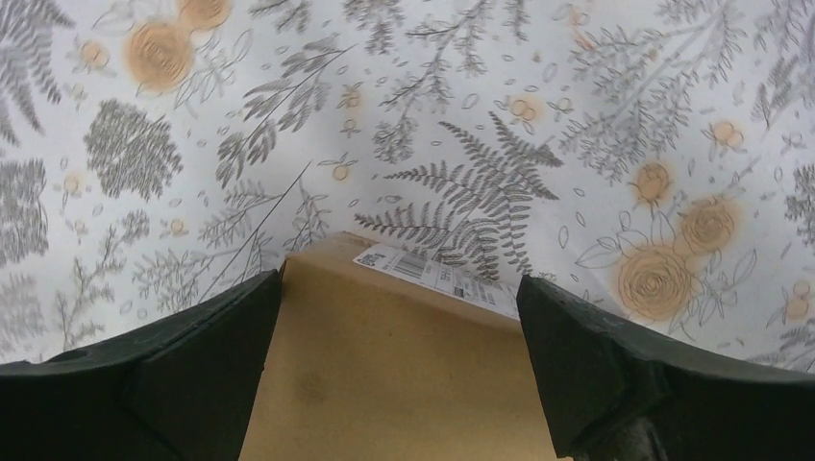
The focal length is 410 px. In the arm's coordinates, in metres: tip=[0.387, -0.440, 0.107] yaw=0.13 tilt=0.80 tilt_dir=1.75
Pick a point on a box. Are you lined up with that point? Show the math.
Box: pixel (397, 379)
Going straight down, the gripper lands at: (403, 286)
Gap right in the picture ≈ -0.001 m
Gap up in the picture ≈ -0.034 m
Picture right, in the arm's axes = (cos(yaw), sin(yaw)) = (cos(0.13), sin(0.13)) = (0.992, 0.130)
Picture up, in the arm's axes = (-sin(yaw), cos(yaw)) = (-0.130, 0.992)
Move = gap right × picture right + gap up × picture up = -0.001 × (0.992, 0.130) + (-0.034) × (-0.130, 0.992) = (0.003, -0.034) m
Goal = tip + move = (0.387, -0.440) + (0.003, -0.034) = (0.390, -0.474) m
Length of the move = √(0.003² + (-0.034)²) = 0.034 m
Lined up (within 0.02 m)? 0.034 ≥ 0.02, so no
